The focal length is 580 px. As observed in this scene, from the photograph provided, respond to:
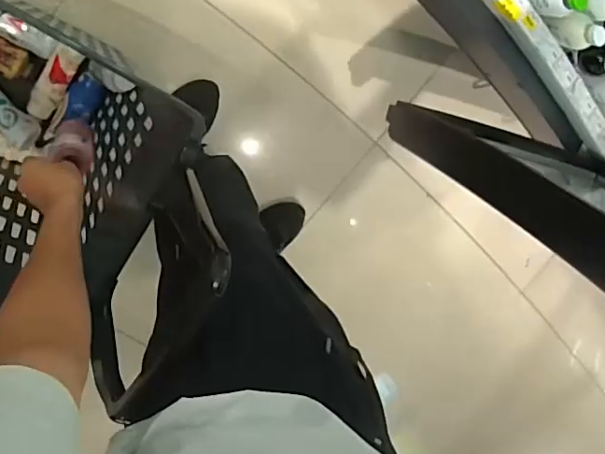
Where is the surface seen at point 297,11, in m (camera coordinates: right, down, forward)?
(0.002, -0.522, 1.327)

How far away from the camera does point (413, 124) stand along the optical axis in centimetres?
113.7

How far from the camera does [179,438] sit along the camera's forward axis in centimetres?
46.2

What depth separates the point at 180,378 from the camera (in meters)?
0.511

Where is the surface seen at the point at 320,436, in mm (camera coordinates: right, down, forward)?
(19, 173, 455)

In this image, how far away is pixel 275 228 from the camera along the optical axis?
62.30 inches

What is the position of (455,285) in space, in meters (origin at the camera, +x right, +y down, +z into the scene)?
(0.531, 0.193, 1.933)

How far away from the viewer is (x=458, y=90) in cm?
160.1

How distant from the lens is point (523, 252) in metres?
1.953

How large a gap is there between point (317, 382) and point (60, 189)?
360 millimetres

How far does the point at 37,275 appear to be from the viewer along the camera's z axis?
484 mm

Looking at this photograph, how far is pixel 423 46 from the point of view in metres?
1.550

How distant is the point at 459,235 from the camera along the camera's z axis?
1799mm
